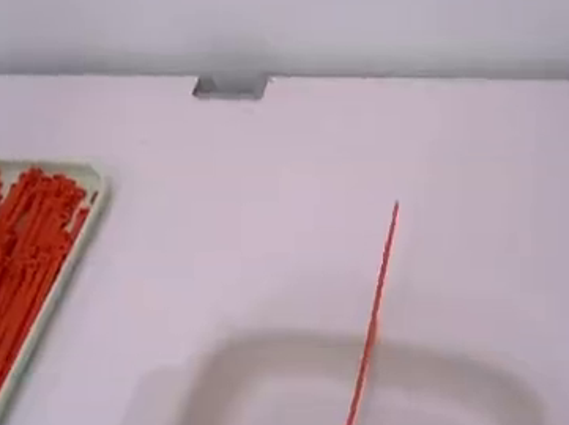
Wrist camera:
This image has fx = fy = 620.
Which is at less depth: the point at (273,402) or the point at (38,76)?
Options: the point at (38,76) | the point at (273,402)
the point at (273,402)
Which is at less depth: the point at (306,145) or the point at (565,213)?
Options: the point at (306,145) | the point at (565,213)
the point at (565,213)
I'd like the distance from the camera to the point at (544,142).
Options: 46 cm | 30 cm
46 cm
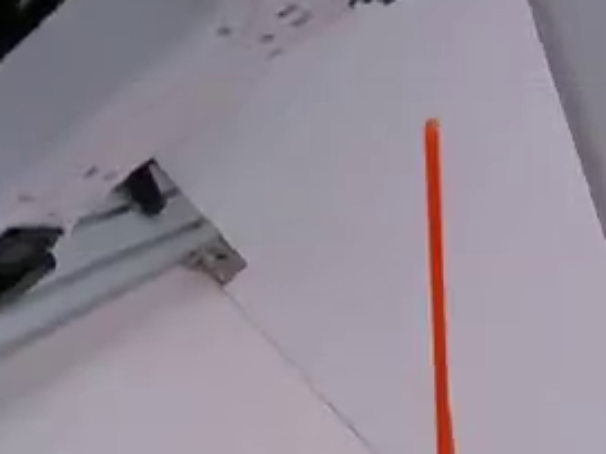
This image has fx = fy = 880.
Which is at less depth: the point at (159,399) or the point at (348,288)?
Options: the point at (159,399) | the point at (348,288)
the point at (159,399)
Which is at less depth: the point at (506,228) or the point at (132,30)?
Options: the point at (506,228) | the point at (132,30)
the point at (132,30)
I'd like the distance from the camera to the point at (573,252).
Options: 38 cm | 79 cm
79 cm
